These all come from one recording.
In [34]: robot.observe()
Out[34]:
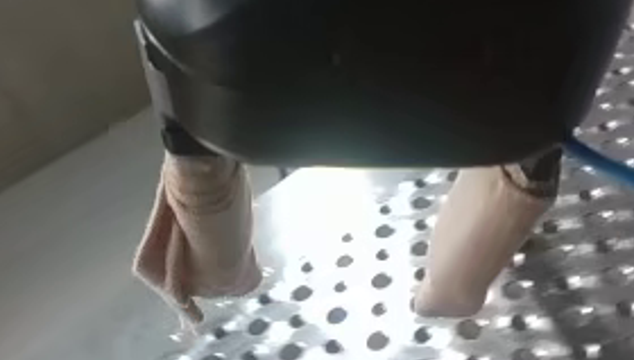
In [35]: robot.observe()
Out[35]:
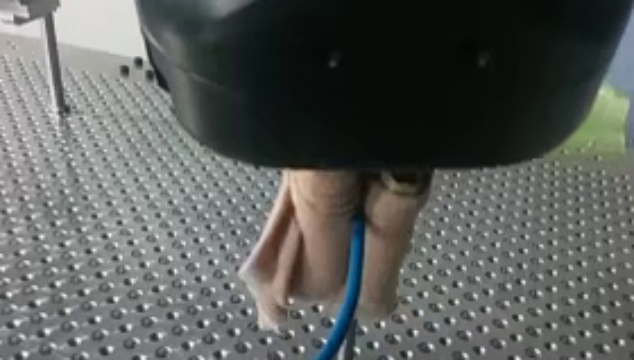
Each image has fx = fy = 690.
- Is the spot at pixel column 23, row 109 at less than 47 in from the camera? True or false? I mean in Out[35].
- true
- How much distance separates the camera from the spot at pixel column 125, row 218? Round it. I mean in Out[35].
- About 20 in.
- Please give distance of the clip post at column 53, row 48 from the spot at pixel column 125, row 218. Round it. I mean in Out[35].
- Close to 8 in.
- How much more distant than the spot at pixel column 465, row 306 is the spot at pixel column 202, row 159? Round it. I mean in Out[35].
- Something like 6 in.
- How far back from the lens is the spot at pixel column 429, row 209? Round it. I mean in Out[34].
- The spot at pixel column 429, row 209 sits about 10 in away.
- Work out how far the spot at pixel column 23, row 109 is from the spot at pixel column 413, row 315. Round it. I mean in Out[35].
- approx 17 in
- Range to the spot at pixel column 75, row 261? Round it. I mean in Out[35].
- The camera is 18 in from the spot at pixel column 75, row 261.
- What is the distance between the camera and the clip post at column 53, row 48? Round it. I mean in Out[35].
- It's 24 in away.
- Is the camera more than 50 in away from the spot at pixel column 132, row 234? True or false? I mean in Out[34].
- true
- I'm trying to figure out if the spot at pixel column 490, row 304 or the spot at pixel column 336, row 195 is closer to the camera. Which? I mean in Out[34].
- The spot at pixel column 490, row 304 is closest.
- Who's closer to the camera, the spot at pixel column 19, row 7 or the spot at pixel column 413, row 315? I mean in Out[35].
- Should be the spot at pixel column 413, row 315.
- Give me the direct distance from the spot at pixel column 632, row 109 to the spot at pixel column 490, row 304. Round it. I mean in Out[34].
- It comes to 5 in.
